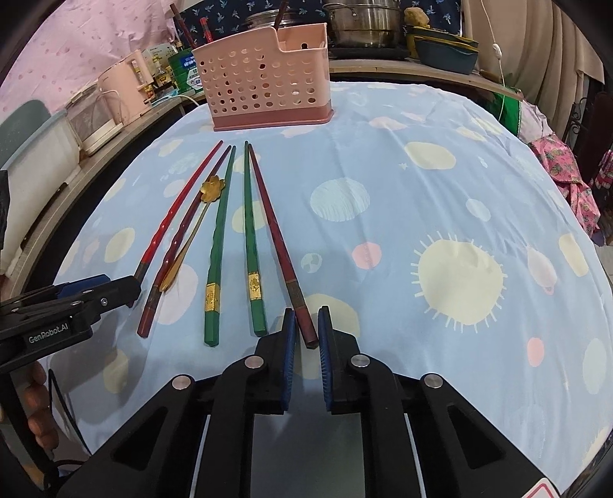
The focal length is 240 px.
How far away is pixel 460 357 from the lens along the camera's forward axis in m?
0.10

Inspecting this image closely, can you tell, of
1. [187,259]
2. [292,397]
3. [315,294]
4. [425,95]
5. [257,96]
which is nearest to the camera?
[292,397]

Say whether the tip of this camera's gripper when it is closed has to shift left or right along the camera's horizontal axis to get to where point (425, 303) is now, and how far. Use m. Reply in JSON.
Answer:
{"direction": "right", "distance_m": 0.064}

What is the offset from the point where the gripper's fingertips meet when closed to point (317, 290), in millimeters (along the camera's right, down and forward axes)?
(4, -18, 6)

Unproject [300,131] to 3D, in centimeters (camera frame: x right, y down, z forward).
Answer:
(-0.9, -14.9, 25.4)

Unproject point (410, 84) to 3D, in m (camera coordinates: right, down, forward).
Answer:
(0.233, -0.392, 0.395)

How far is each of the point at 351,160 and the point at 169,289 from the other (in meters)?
0.19

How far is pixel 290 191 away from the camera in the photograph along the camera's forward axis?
0.623 ft

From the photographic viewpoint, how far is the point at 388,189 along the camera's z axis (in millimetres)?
175

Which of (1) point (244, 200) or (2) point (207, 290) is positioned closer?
(2) point (207, 290)

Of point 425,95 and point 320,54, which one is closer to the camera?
point 320,54

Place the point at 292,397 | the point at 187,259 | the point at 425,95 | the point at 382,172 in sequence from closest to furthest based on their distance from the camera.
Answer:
the point at 292,397
the point at 187,259
the point at 382,172
the point at 425,95

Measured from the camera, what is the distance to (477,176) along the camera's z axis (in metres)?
0.17

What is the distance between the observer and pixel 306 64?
213 mm

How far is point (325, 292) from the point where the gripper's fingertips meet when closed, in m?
0.02

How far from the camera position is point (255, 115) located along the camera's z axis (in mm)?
281

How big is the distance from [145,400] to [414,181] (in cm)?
25.6

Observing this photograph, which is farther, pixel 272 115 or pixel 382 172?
pixel 272 115

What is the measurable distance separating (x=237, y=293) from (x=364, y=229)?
3.61 inches

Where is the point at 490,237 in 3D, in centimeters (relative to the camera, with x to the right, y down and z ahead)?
(13.2, -1.5, 13.5)

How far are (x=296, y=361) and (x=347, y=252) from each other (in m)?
0.07

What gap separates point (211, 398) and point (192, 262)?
0.12 metres

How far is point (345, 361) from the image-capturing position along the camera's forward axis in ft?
0.26

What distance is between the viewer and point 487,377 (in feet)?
0.29

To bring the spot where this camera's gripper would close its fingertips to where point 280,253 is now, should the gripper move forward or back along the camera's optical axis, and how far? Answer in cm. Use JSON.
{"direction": "forward", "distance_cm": 2.2}

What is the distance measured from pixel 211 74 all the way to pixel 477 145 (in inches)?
14.10

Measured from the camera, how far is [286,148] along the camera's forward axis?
234 mm
